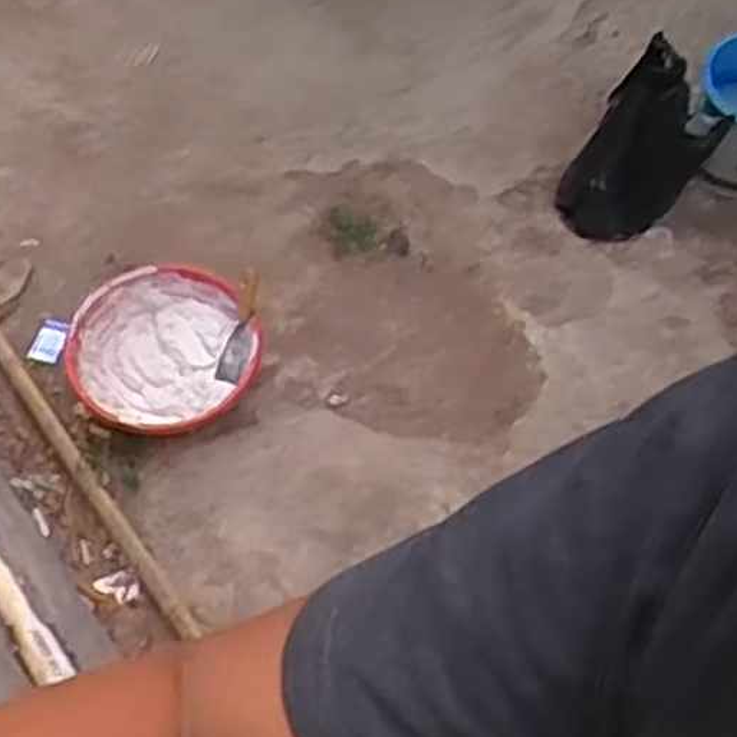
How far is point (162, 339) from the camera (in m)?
1.51
